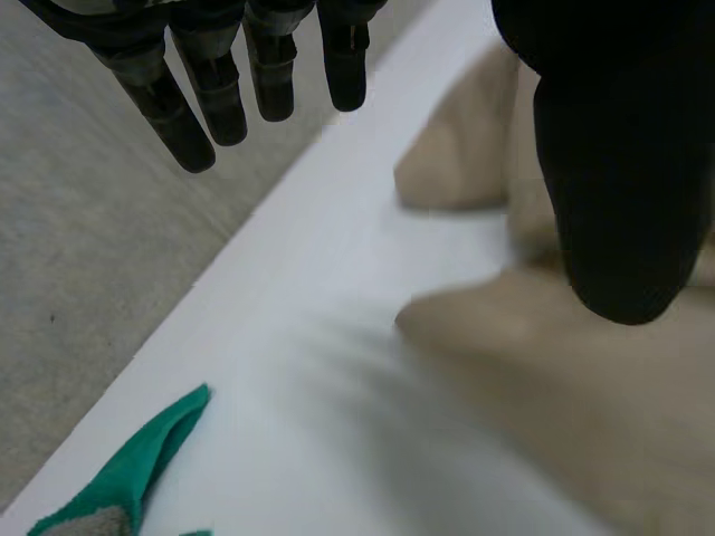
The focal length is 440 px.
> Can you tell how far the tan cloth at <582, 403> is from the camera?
0.198 metres
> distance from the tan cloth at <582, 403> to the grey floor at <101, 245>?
0.519 metres
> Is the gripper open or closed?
The gripper is open, with its dark fingers spread apart from the thumb-like digit.
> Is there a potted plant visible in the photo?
No, there is not.
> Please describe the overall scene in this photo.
A dark robotic hand with several fingers reaches in from the top of the view, above a white surface. Blurry tan material lies on the right, and a green and grey item is partly visible at the lower left. A plain grey area, which appears to be the floor, lies beyond the edge of the white surface.
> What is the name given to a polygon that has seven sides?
A heptagon.
